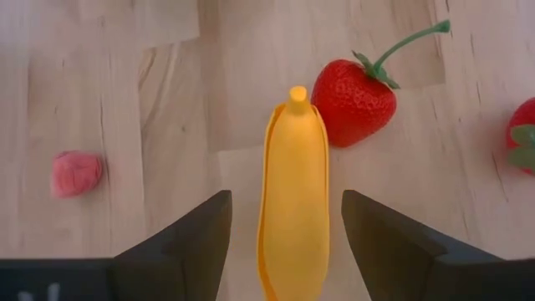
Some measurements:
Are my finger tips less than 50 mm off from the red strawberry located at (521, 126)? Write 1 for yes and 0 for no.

0

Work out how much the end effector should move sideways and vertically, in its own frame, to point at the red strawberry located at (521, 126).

right 100 mm, then up 26 mm

